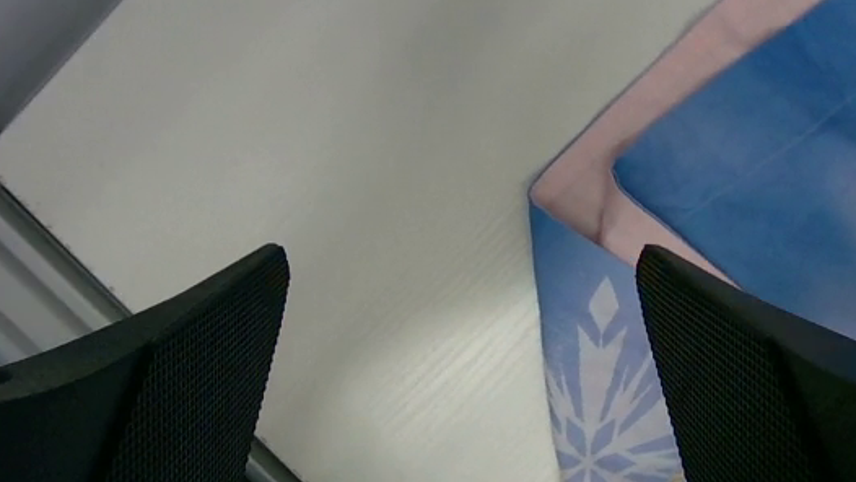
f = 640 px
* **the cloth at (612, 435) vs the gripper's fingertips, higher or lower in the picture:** lower
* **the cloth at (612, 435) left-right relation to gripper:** right
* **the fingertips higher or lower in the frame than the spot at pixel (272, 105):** lower
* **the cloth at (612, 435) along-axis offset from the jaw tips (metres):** 0.031
